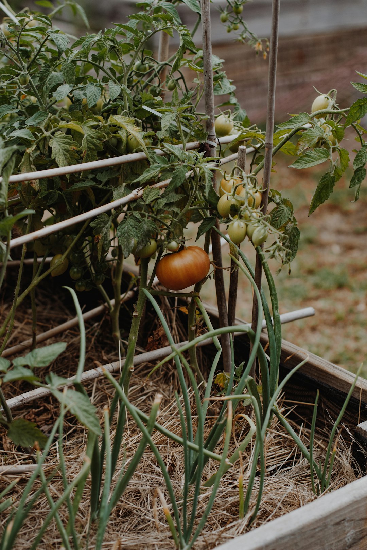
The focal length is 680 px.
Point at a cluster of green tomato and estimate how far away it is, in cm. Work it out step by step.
Location: (247, 214)
Edges: (224, 175), (255, 245)
Apparent size = sqrt((255 - 224)^2 + (245 - 175)^2) = 77 px
Actual size: about 11.5 cm
Distance = focal length * actual size / apparent size = 680 * 11.5 / 77 = 101.6 cm
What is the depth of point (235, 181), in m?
1.04
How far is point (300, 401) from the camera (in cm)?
129.0
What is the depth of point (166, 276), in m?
1.08
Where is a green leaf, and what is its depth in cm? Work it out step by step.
Location: (41, 355)
Edges: (14, 365), (66, 345)
Apparent size = sqrt((66 - 14)^2 + (365 - 345)^2) = 56 px
Actual size: about 7.0 cm
Distance = focal length * actual size / apparent size = 680 * 7.0 / 56 = 85.0 cm
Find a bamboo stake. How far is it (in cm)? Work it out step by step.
Location: (95, 211)
Edges: (10, 243), (254, 148)
Apparent size = sqrt((254 - 10)^2 + (243 - 148)^2) = 262 px
Actual size: about 37.9 cm
Distance = focal length * actual size / apparent size = 680 * 37.9 / 262 = 98.4 cm
